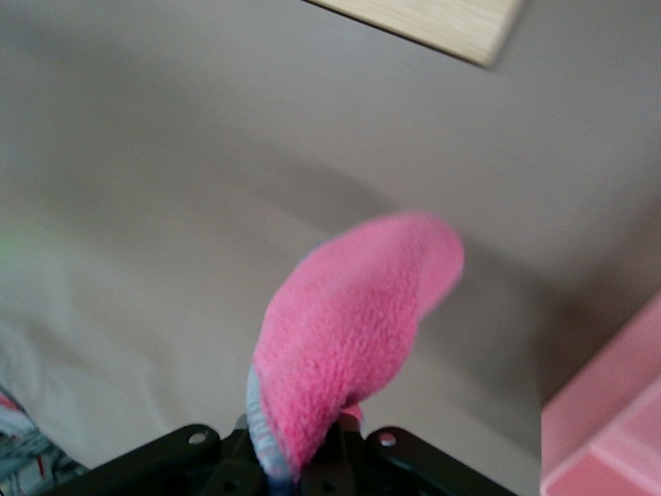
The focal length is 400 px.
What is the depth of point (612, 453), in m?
0.403
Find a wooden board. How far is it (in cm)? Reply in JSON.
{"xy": [469, 30], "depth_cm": 33.9}
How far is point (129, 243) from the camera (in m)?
0.559
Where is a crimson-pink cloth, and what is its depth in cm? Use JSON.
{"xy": [341, 320], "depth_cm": 17.5}
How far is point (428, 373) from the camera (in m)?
0.452
